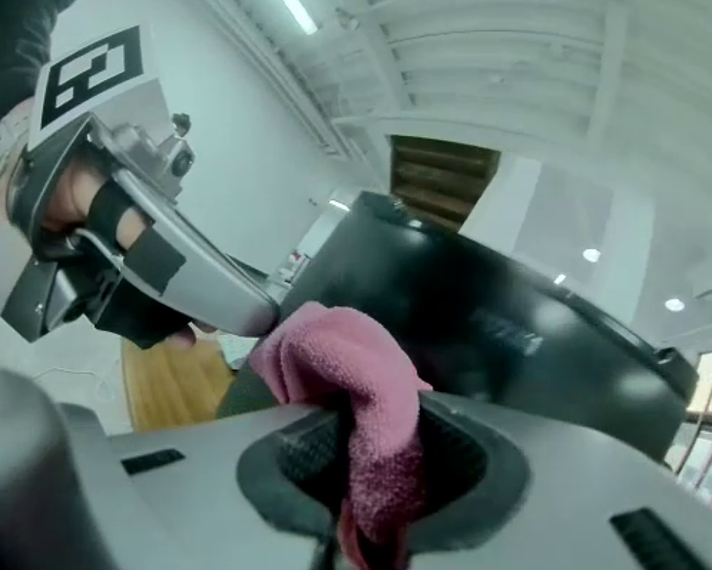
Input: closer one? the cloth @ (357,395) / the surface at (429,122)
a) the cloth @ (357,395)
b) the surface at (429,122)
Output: a
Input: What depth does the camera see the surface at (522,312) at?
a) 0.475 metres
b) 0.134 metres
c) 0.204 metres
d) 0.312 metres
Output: b
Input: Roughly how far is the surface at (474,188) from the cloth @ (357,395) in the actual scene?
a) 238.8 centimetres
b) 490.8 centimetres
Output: a
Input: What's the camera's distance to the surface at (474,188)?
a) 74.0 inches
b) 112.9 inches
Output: a
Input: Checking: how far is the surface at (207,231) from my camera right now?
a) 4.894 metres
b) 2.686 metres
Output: b
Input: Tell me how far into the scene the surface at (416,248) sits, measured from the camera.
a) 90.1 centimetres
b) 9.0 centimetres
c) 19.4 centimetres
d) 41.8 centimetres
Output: c
